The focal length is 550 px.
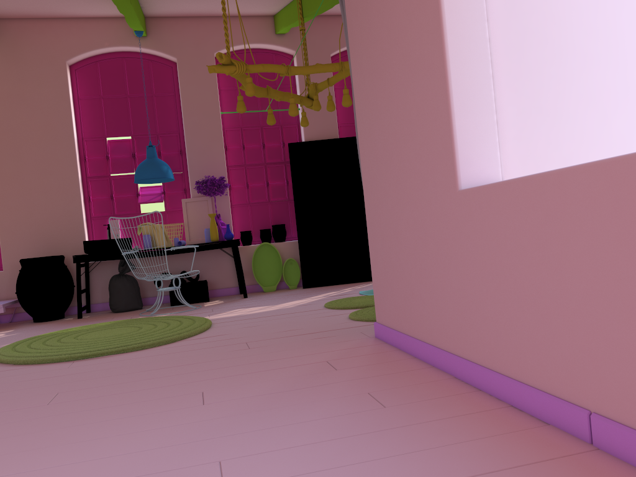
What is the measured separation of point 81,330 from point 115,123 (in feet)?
12.0

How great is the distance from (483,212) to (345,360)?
4.61 ft

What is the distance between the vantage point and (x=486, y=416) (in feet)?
7.18

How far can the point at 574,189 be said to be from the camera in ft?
5.92

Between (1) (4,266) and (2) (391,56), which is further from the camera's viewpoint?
(1) (4,266)

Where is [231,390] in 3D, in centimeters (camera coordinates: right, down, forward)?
(-46, 78, 293)

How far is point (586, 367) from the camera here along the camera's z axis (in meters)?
1.84

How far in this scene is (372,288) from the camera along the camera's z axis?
7181 millimetres

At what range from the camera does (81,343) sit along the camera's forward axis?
15.5 feet

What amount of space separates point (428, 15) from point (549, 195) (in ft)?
4.04

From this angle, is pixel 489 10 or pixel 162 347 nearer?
pixel 489 10

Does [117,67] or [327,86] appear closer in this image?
[327,86]

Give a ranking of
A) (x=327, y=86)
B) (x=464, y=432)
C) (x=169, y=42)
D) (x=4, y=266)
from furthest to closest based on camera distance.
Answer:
(x=169, y=42)
(x=4, y=266)
(x=327, y=86)
(x=464, y=432)

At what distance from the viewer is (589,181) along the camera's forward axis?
173 cm

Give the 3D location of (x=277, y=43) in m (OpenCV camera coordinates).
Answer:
(-0.62, -3.06, 8.35)

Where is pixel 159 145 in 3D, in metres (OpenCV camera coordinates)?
(-2.34, -1.47, 8.16)

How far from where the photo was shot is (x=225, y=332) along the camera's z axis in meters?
4.84

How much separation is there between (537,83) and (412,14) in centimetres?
73

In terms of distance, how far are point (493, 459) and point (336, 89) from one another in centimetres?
769

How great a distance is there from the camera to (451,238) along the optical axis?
2684mm

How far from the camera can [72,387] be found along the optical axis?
11.1ft

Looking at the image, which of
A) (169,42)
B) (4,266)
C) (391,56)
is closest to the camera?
(391,56)

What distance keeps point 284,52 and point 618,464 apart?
793 centimetres
